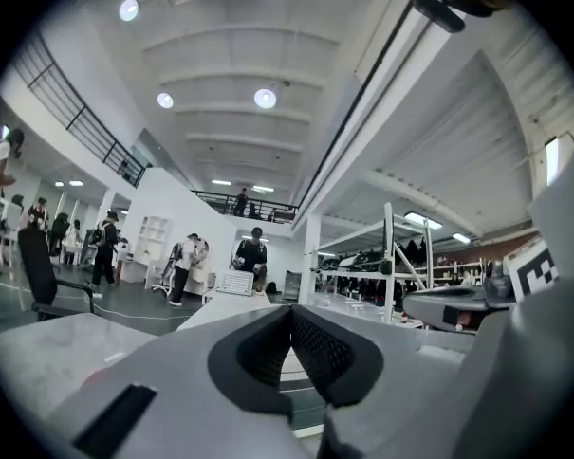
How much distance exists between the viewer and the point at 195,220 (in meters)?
3.541

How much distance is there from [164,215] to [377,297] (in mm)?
5050

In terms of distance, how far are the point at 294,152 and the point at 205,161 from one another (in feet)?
13.958

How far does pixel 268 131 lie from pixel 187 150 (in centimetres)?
378.5

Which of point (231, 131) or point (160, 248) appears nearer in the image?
point (160, 248)

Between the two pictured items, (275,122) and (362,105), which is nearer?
(362,105)

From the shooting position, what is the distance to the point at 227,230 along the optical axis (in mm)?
3760

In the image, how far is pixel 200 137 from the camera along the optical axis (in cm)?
490.3

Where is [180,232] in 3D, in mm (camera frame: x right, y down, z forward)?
(-2821, 76, 3349)

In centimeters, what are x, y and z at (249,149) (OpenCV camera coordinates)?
(-155.8, -335.7, 551.0)

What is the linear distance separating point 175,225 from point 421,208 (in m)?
5.915

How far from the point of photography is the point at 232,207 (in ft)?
17.692

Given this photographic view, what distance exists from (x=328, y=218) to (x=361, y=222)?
98.2 cm

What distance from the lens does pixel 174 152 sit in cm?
459.4

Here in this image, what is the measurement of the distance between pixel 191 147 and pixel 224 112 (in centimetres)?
257.1

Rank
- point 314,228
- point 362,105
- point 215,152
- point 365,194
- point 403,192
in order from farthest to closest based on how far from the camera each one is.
point 215,152, point 314,228, point 365,194, point 403,192, point 362,105

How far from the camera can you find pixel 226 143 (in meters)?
5.237

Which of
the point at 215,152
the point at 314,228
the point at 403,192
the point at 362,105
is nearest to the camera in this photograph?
the point at 362,105

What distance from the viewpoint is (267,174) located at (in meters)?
6.765

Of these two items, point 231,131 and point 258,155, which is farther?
point 258,155

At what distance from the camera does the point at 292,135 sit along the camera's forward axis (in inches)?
190.75

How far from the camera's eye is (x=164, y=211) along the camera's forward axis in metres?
3.327

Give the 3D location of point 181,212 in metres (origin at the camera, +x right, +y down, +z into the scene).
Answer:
(-2.889, -0.466, 3.462)
